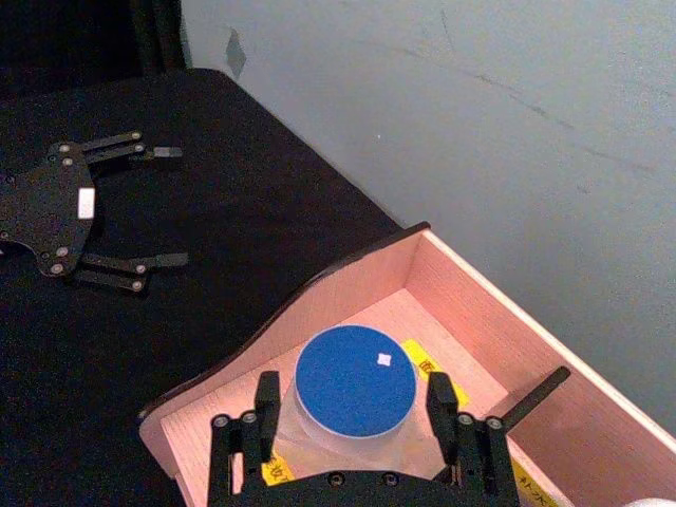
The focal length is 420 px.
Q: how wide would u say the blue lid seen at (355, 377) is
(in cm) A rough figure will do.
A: 5 cm
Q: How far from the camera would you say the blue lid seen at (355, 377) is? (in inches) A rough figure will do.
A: 7 in
